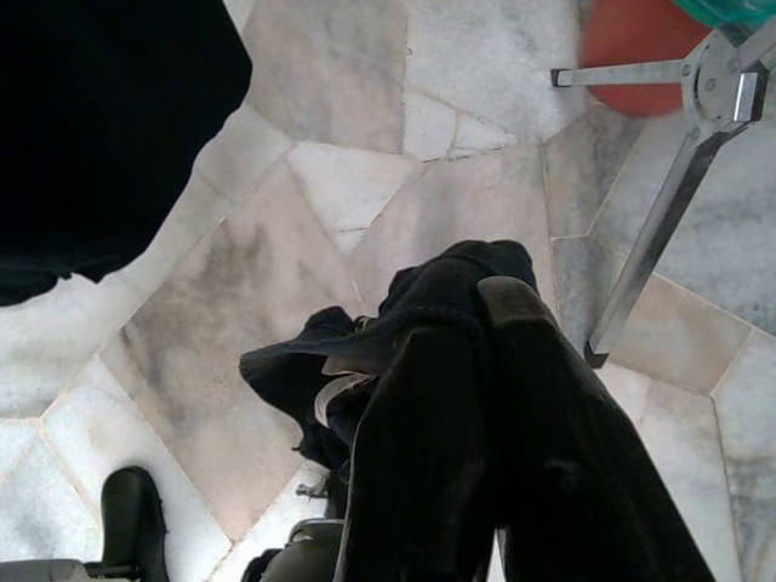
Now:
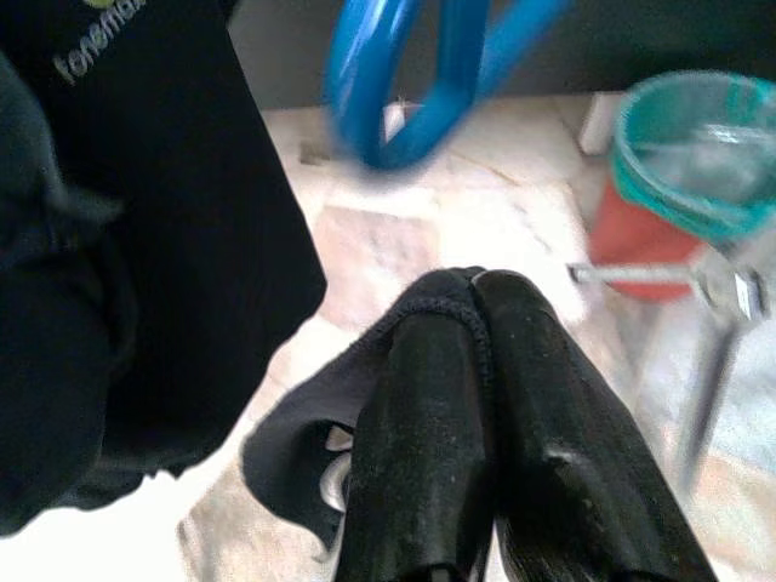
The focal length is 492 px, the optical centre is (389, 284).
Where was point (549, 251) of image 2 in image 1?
[532, 49]
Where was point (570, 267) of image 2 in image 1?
[553, 70]
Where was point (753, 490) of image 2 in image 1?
[690, 314]
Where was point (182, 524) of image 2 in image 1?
[125, 330]
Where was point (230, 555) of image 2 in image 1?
[175, 360]
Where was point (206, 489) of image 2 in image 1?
[147, 297]
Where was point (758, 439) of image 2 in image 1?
[708, 266]
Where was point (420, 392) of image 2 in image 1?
on the gripper
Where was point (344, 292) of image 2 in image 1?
[293, 92]
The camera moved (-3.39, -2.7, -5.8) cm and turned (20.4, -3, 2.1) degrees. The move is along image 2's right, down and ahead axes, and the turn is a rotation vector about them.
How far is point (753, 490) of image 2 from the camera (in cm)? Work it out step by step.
Same point in image 1: (690, 314)
Lens distortion: small
Corrected for the turn = (690, 314) rotated by (-20.4, 3, -2.1) degrees = (760, 493)
Shift in x = 760 - 753 = 7 px, too small to triangulate
Depth ≈ 66.1 cm
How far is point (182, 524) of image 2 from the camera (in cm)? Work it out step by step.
Same point in image 1: (125, 330)
Lens distortion: small
Corrected for the turn = (125, 330) rotated by (-20.4, 3, -2.1) degrees = (137, 528)
Shift in x = 137 - 182 = -45 px
Pixels from centre = 137 - 389 = -252 px
Depth = (focal length × move right - pixels from centre × move ahead) / shift = (492 × (-3.39) - (-252) × (-5.8)) / (-45) = (-1667.88 - 1461.6) / (-45) = -3129.48 / (-45) = 69.5 cm
